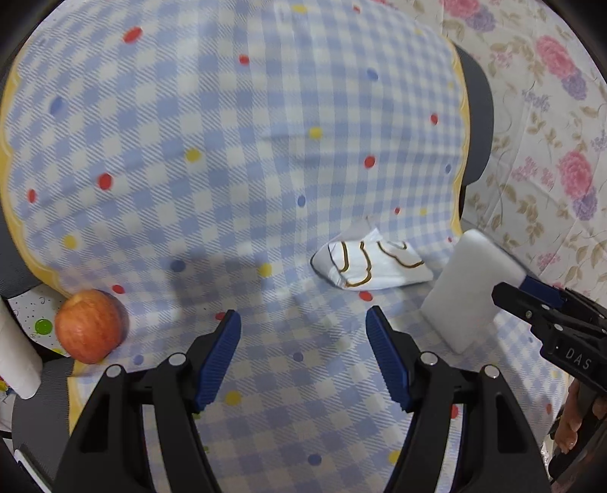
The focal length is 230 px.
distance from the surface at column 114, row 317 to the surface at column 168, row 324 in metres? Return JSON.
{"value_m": 0.061}

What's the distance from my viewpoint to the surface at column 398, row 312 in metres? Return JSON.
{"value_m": 0.220}

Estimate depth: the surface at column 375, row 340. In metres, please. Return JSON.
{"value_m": 0.099}

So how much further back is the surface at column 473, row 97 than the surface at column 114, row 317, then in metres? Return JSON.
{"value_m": 0.067}

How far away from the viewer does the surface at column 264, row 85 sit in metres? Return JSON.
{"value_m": 0.148}

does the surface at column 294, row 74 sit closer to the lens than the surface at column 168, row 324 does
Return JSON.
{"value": true}

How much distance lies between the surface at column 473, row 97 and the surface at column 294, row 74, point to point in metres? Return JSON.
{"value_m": 0.314}

